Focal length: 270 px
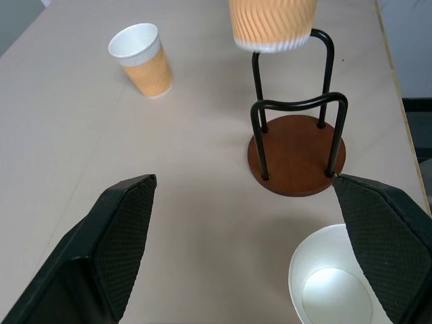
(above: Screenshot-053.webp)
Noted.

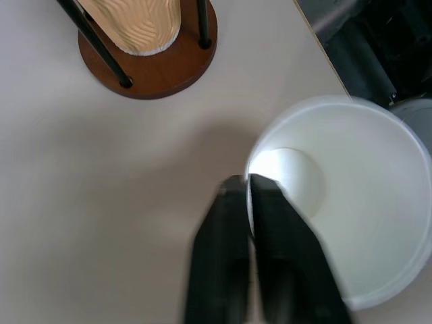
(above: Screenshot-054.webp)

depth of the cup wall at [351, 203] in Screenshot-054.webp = 13.4 centimetres
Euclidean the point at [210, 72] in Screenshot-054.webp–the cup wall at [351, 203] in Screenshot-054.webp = 12.6 centimetres
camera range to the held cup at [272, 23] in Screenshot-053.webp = 16.3 centimetres
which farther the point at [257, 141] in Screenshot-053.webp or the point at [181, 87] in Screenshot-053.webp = The point at [181, 87] in Screenshot-053.webp
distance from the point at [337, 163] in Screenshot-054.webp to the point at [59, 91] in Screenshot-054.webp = 18.9 centimetres
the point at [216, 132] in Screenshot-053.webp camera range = 34.2 centimetres
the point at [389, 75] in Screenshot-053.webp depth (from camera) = 32.4 centimetres
